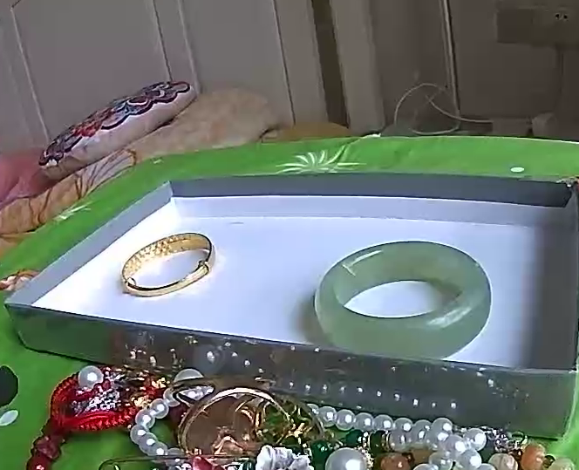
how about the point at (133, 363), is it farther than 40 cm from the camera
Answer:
nope
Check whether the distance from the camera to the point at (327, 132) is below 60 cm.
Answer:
nope
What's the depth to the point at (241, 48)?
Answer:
120.7 cm
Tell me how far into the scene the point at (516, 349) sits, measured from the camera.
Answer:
20.3 cm
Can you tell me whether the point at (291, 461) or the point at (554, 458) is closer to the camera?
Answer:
the point at (554, 458)
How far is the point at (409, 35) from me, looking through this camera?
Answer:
107.0 cm
